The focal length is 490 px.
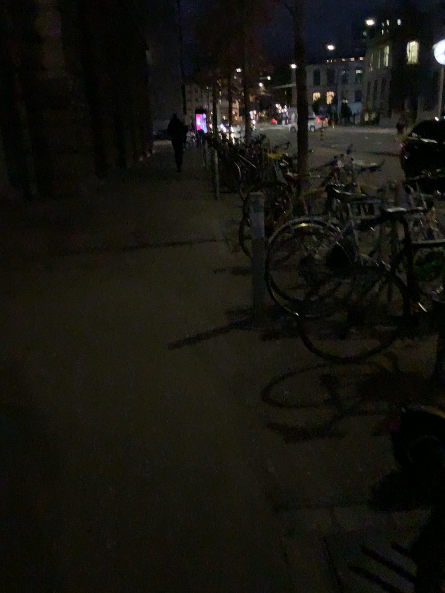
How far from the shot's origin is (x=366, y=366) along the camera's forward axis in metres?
2.97

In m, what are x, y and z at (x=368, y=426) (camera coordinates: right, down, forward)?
(0.71, 0.66, 2.38)

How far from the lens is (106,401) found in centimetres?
265

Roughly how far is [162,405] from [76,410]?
446 millimetres

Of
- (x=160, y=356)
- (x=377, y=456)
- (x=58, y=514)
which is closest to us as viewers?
(x=58, y=514)

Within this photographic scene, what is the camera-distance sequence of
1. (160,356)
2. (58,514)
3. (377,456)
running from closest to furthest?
(58,514)
(377,456)
(160,356)

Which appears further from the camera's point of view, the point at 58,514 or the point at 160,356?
the point at 160,356

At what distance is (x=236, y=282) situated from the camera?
456 cm

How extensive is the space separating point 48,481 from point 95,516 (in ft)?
1.01

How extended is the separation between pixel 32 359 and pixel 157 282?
5.37ft

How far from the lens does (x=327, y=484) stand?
6.63ft

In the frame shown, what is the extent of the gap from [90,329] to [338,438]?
2005 mm

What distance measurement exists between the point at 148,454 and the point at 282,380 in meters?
0.95

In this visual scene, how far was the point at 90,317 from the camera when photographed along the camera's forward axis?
148 inches

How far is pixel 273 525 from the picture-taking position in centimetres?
182

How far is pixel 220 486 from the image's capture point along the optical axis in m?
2.02

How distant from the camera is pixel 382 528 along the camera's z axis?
1799mm

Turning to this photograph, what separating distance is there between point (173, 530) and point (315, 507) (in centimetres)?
55

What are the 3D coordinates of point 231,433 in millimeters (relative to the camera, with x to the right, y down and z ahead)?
(49, 688, 2355)

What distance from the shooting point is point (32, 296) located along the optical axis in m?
4.23

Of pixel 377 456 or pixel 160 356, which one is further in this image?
pixel 160 356

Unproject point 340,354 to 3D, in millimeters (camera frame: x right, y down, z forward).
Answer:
(752, 407, 3098)
